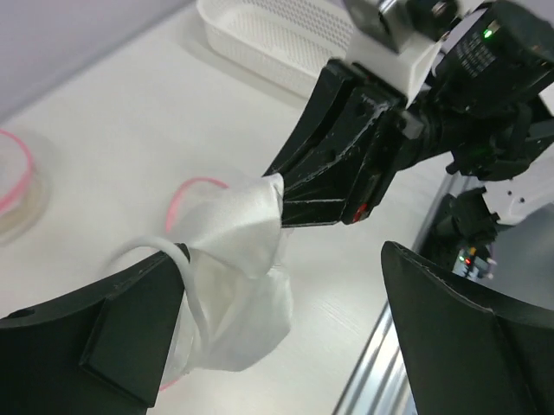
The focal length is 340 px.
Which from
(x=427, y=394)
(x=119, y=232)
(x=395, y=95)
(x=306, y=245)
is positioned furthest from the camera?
(x=306, y=245)

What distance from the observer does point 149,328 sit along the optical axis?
0.353 feet

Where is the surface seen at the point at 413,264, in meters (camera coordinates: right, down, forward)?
(0.044, 0.019, 0.112)

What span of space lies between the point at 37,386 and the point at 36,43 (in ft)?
2.264

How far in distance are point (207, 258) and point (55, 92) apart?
2.032 feet

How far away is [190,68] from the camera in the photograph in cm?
69.9

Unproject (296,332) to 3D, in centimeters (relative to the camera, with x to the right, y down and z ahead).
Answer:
(2.3, 19.2, 51.9)

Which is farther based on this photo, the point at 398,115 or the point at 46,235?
the point at 46,235

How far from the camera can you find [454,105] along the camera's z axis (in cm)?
24.2

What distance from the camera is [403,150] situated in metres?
0.214

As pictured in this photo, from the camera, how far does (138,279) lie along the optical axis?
0.101 meters

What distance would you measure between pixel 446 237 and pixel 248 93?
479 millimetres

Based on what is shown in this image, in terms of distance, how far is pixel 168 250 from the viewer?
131 mm

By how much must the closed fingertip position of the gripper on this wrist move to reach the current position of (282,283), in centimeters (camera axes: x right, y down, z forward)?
(0.0, 2.6, 5.6)

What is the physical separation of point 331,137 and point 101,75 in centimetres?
61.2

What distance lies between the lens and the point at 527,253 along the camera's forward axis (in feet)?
2.254

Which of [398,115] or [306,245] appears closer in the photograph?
[398,115]

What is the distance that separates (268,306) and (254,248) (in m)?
0.041

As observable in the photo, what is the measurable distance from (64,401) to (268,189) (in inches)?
5.77

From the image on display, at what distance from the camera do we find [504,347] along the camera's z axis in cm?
6.5

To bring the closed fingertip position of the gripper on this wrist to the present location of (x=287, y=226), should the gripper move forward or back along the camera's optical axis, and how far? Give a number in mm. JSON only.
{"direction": "forward", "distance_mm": 94}

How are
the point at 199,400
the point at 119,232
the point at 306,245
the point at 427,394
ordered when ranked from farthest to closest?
the point at 306,245 → the point at 119,232 → the point at 199,400 → the point at 427,394

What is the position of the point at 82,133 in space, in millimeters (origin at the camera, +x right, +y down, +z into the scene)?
(-346, -130, 583)

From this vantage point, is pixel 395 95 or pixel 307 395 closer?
pixel 395 95

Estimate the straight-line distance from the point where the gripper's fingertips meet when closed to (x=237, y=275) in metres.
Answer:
0.049

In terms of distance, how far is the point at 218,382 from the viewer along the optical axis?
468 mm

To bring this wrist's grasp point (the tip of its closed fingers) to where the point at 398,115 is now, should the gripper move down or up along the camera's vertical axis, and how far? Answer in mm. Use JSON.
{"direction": "up", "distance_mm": 74}
